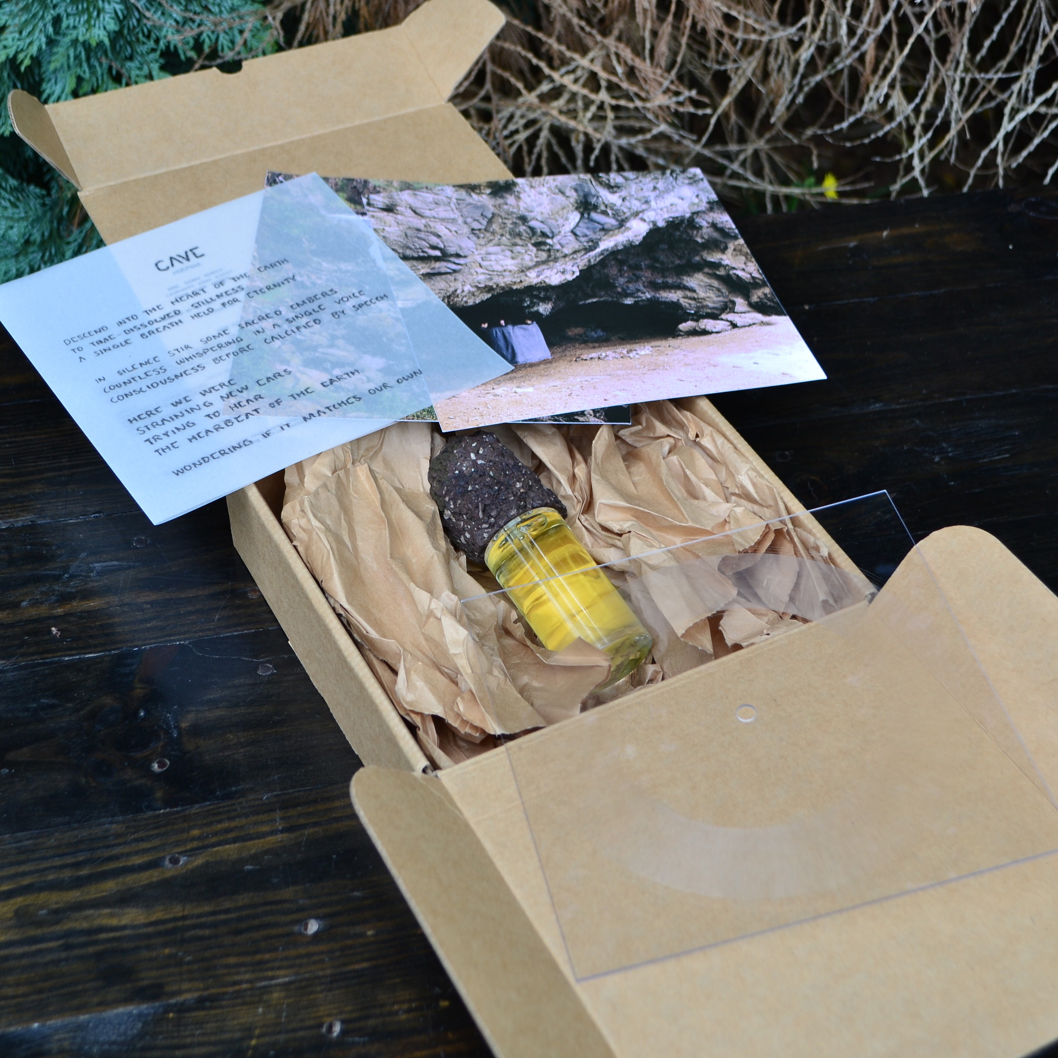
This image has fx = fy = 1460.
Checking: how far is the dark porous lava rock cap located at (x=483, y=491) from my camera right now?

The camera is 391 mm from the dark porous lava rock cap located at (x=483, y=491).

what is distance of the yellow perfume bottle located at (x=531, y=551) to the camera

Approximately 381 mm.

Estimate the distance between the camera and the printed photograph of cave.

454 mm, roughly.

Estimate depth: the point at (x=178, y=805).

It's roughly 362 mm from the lens.

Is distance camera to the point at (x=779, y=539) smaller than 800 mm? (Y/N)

Y

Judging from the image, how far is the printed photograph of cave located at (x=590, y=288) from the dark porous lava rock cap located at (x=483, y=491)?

roughly 96 mm

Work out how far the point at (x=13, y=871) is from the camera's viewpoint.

It's 350 mm away.

